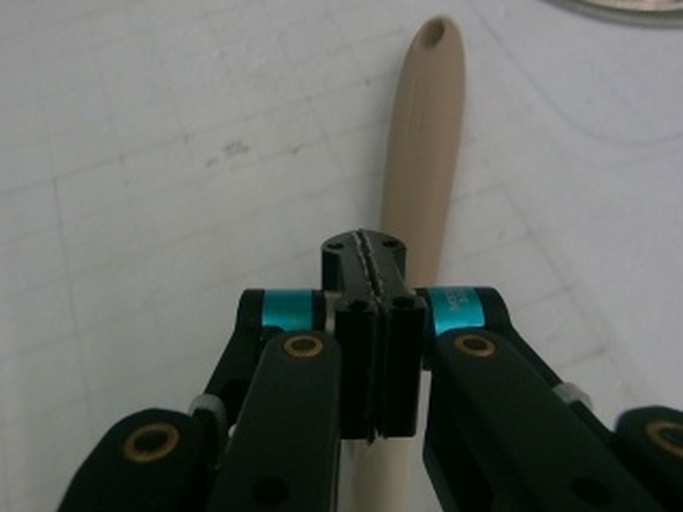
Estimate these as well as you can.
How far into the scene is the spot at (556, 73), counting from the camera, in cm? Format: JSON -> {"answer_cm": 17.8}
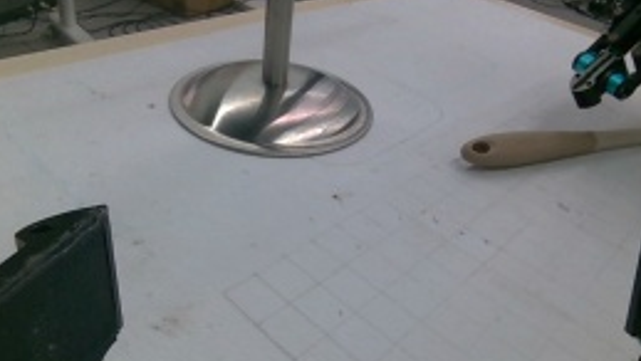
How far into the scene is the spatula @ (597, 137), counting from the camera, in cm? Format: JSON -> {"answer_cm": 40.9}
